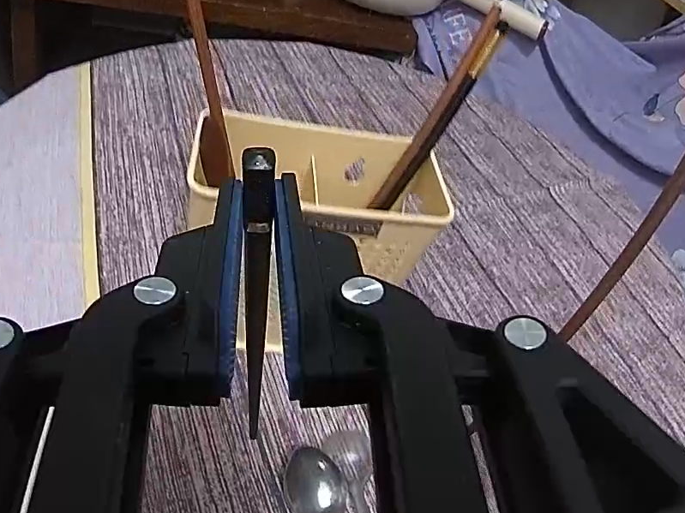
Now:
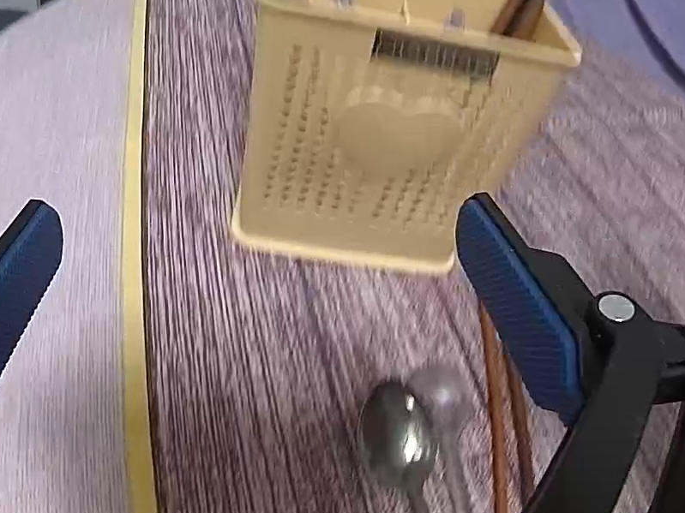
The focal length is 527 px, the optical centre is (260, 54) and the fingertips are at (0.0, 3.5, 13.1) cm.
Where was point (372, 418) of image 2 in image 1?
[294, 475]
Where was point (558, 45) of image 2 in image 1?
[435, 211]
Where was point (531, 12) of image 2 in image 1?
[424, 161]
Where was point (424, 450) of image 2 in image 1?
[337, 498]
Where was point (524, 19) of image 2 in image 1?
[417, 167]
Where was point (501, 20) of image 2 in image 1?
[397, 170]
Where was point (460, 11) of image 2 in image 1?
[362, 160]
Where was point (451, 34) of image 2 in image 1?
[342, 206]
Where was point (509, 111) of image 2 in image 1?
[397, 251]
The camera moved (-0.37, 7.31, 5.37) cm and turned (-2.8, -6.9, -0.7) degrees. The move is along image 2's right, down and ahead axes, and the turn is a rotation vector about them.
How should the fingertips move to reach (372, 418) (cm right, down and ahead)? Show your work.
Same point in image 1: (294, 475)
Lens distortion: too large to triangulate
Depth ≈ 18.3 cm
Right of the camera ≈ 4.8 cm
Down from the camera ≈ 15.7 cm
Offset = (right, down, depth) - fingertips = (4.8, 15.7, 18.3) - (0.0, 3.5, 13.1) = (4.8, 12.2, 5.2) cm
Between the fingers? no
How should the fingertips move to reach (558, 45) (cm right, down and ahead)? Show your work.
Same point in image 1: (435, 211)
Lens distortion: too large to triangulate
Depth ≈ 21.3 cm
Right of the camera ≈ 13.6 cm
Down from the camera ≈ -0.4 cm
Offset = (right, down, depth) - fingertips = (13.6, -0.4, 21.3) - (0.0, 3.5, 13.1) = (13.6, -3.9, 8.2) cm
Between the fingers? no
